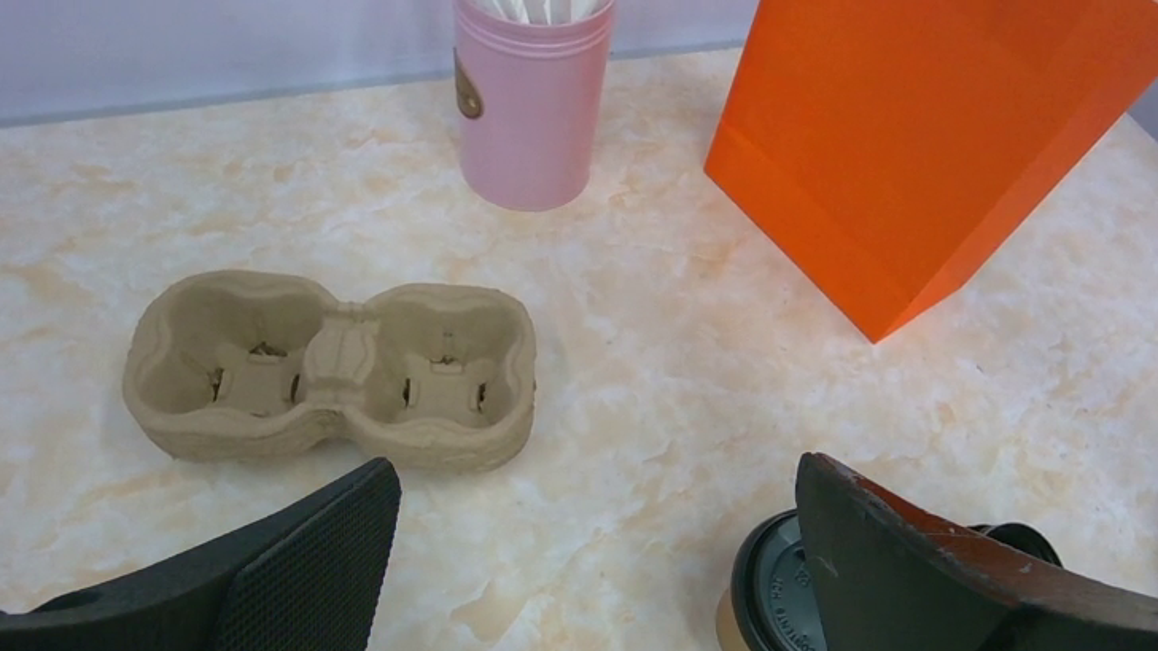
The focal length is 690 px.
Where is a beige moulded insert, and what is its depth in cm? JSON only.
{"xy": [274, 370], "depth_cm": 41.0}
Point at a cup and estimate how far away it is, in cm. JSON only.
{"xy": [527, 64], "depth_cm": 43.5}
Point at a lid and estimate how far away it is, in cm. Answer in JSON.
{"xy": [775, 604], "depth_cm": 31.1}
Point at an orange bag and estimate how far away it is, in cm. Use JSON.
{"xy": [915, 112], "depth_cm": 41.0}
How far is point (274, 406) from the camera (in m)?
0.400
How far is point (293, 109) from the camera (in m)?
0.571
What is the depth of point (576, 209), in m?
0.552
